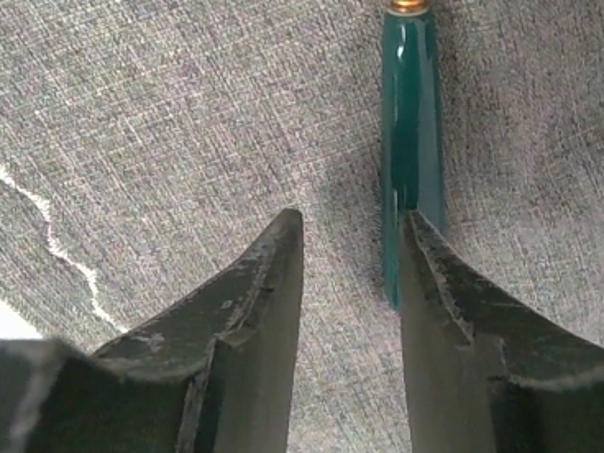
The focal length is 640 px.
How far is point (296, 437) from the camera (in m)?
0.204
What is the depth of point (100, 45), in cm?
14.1
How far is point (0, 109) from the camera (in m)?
0.146
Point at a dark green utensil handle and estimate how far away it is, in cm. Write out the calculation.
Position in the image: (411, 125)
Edge pixels: (383, 160), (442, 160)
Size in the image = 442 - 383 = 59 px
Physical size ≈ 1.4 cm
Depth = focal length · physical size / size in the image = 640 · 1.4 / 59 = 15.2 cm
